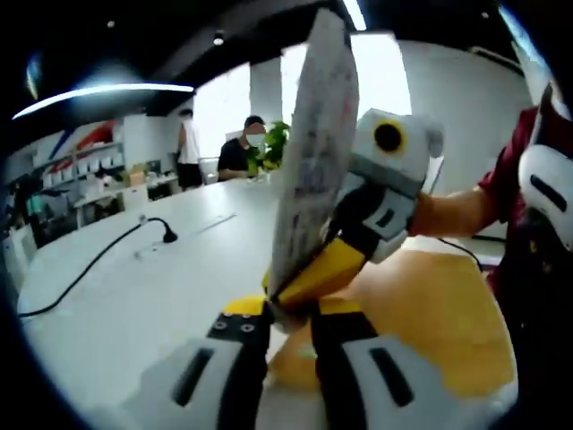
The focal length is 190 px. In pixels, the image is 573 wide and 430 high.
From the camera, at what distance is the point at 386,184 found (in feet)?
0.432

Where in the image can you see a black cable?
(89, 264)

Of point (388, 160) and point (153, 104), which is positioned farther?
point (153, 104)

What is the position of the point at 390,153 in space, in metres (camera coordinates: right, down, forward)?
(0.072, -0.044, 0.119)

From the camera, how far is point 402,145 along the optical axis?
0.113 m

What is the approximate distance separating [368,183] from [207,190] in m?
0.965

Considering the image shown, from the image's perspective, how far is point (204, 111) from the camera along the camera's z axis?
11.783 ft

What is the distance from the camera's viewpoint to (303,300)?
87 mm

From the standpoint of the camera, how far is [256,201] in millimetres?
653

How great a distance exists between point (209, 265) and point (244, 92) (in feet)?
11.989

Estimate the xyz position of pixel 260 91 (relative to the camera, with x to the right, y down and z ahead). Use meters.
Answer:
(-0.568, -2.158, 2.797)

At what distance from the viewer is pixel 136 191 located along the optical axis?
79.84 inches

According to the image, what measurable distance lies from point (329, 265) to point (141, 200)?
3025 millimetres

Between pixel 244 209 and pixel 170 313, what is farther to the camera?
pixel 244 209

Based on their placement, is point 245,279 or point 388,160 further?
point 245,279

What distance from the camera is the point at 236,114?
3171 millimetres

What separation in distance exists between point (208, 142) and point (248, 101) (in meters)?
1.438

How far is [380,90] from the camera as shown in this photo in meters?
1.942
